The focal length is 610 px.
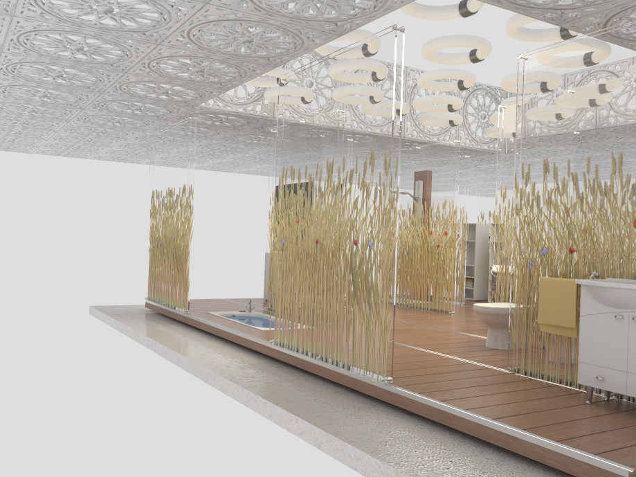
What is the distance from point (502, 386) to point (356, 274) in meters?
1.35

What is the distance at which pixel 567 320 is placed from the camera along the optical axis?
177 inches

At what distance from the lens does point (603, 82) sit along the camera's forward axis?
4.41 meters

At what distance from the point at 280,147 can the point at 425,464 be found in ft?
11.3

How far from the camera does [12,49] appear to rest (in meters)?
5.96

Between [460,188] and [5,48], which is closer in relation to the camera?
[5,48]

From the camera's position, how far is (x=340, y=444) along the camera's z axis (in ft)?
12.1

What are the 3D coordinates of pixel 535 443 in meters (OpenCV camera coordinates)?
(1.17, 1.10, 3.33)

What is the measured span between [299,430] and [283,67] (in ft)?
20.7

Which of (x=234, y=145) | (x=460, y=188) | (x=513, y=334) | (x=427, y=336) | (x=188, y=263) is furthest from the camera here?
(x=234, y=145)

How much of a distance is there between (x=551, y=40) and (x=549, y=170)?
5.84 feet

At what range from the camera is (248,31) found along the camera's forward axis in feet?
17.3

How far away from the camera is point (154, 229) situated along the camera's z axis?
366 inches

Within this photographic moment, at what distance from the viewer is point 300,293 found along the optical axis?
5.48 meters

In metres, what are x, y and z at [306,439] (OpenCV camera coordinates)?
(-0.07, 1.31, 4.01)

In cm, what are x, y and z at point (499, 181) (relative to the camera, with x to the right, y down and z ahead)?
(200, -63, 682)

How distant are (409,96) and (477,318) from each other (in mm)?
3921

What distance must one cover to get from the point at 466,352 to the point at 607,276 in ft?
6.19

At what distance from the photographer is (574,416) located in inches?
150

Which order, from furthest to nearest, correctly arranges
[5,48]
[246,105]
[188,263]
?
[246,105], [188,263], [5,48]

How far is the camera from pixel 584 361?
4.13 m

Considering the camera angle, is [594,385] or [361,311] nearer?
[594,385]

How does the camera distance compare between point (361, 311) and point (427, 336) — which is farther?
point (427, 336)
